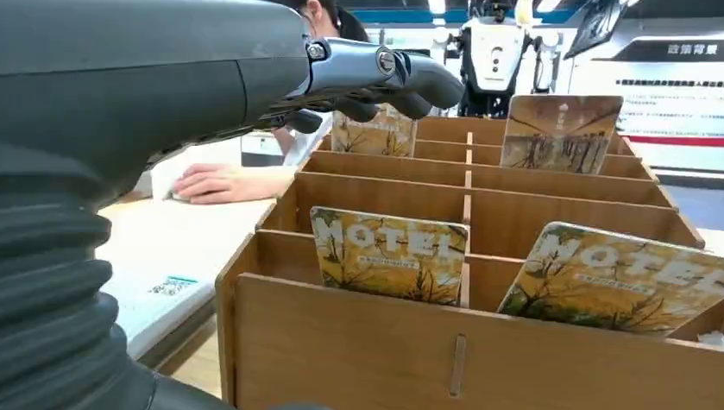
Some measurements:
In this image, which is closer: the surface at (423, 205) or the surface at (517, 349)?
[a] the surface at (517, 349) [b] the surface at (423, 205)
[a]
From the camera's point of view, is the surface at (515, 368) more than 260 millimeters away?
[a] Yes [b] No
[b]
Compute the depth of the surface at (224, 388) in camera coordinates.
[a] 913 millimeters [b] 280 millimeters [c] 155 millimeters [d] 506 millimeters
[c]
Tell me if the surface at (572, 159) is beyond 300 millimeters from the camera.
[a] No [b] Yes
[a]
